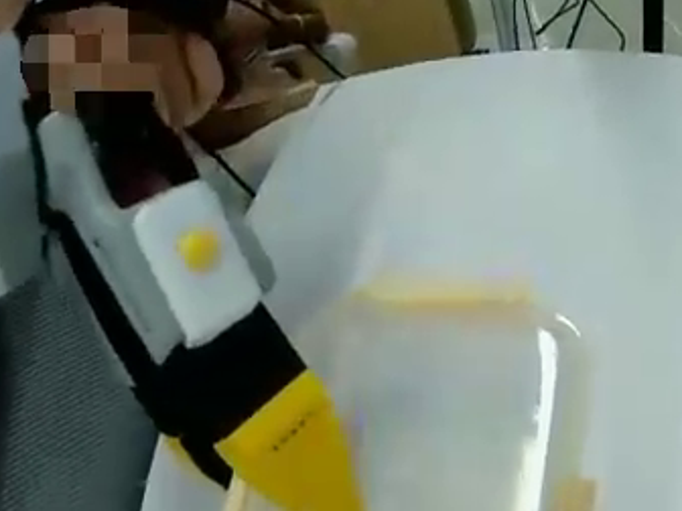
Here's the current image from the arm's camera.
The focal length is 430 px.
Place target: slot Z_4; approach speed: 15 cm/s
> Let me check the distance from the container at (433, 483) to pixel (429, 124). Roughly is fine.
290 millimeters
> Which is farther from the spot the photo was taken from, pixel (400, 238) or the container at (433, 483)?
pixel (400, 238)
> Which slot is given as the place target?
The place target is slot Z_4.
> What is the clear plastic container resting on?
It is resting on the white table.
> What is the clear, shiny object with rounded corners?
It looks like a clear plastic tray or container.
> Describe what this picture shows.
A hand-held device with a black and yellow tip is held over a white table with a clear plastic container on it, with cables and other items in the background.
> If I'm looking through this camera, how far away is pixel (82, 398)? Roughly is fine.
267 millimeters
